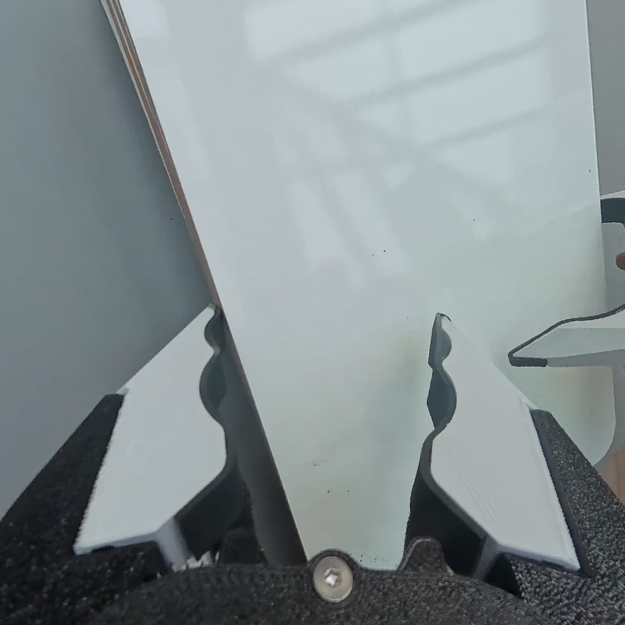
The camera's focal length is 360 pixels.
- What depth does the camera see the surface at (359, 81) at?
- 14.6 cm
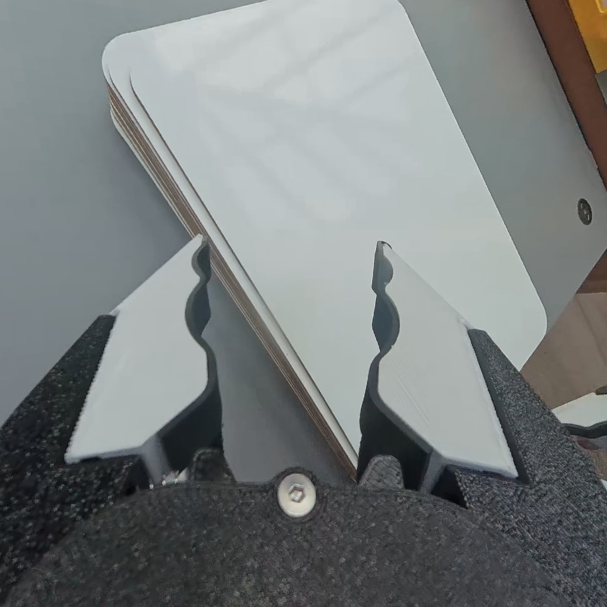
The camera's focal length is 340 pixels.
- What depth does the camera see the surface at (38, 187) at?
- 17.0 cm
